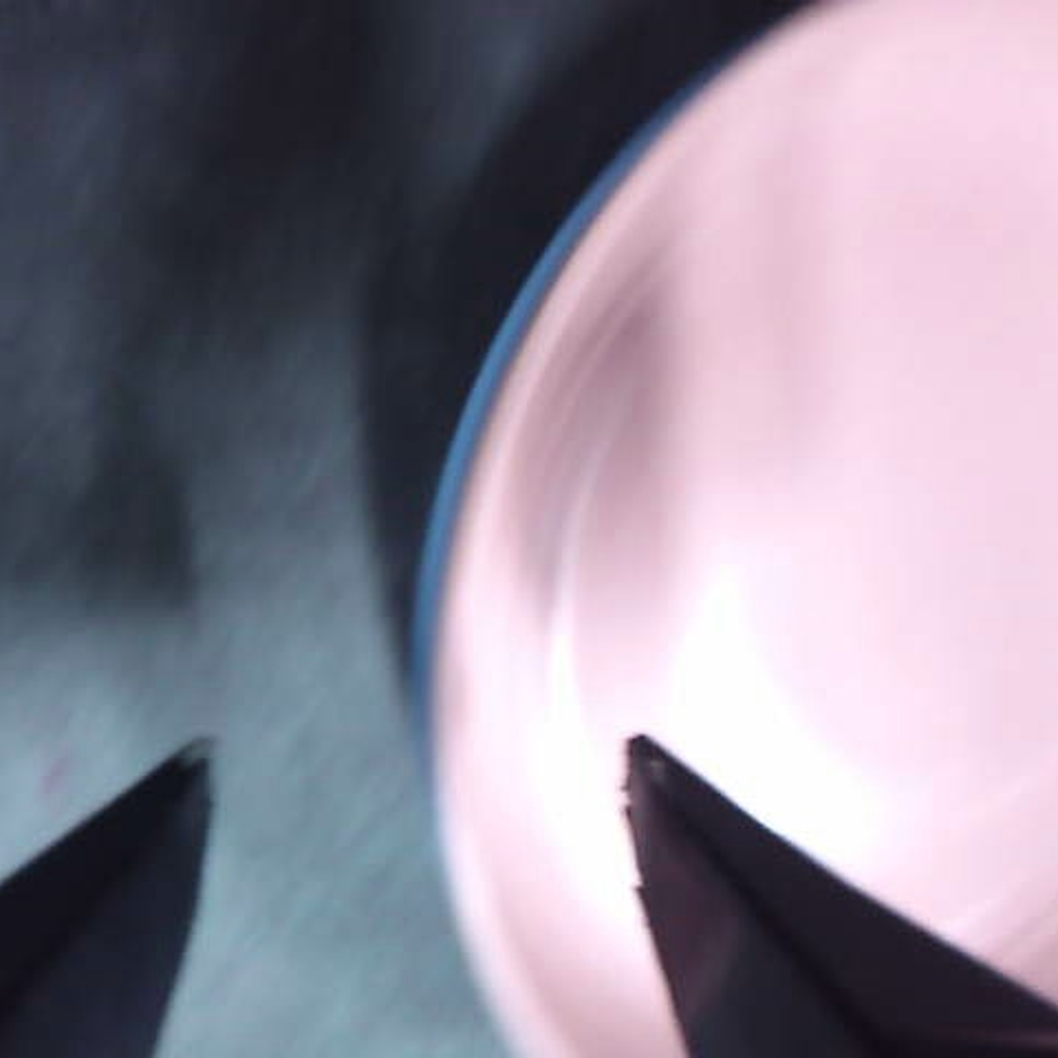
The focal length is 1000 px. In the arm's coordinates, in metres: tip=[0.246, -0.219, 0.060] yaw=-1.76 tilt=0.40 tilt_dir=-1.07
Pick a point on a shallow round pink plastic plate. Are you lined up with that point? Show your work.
Shallow round pink plastic plate: at (801, 554)
Spot straight below the gripper: (351, 690)
Offset right in the picture ≈ 0.076 m
Offset up in the picture ≈ 0.020 m
Picture right, in the arm's axes = (cos(yaw), sin(yaw)) = (cos(-1.76), sin(-1.76)) = (-0.188, -0.982)
Picture up, in the arm's axes = (-sin(yaw), cos(yaw)) = (0.982, -0.188)
Move = offset right × picture right + offset up × picture up = 0.076 × (-0.188, -0.982) + 0.020 × (0.982, -0.188) = (0.005, -0.078) m
New position = tip + move = (0.246, -0.219) + (0.005, -0.078) = (0.251, -0.297) m
Distance to move = √(0.005² + (-0.078)²) = 0.078 m
Lined up (within 0.02 m)? 0.078 ≥ 0.02, so no
